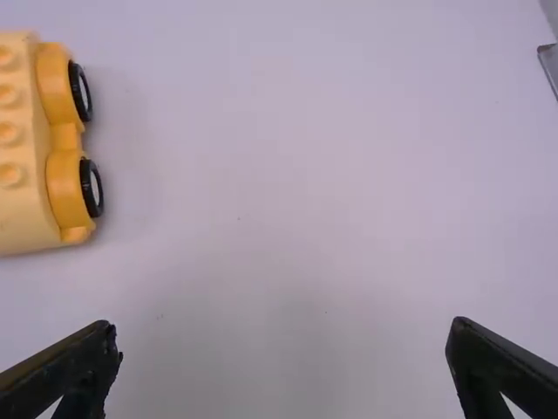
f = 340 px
1. Sideways, where's the yellow car seen at (39, 144) compared to the fingertips?
[A] right by 4 inches
[B] left by 4 inches
B
2. Along the approach direction, how far is the yellow car seen at (39, 144) past the fingertips?
[A] 2 inches
[B] 4 inches
A
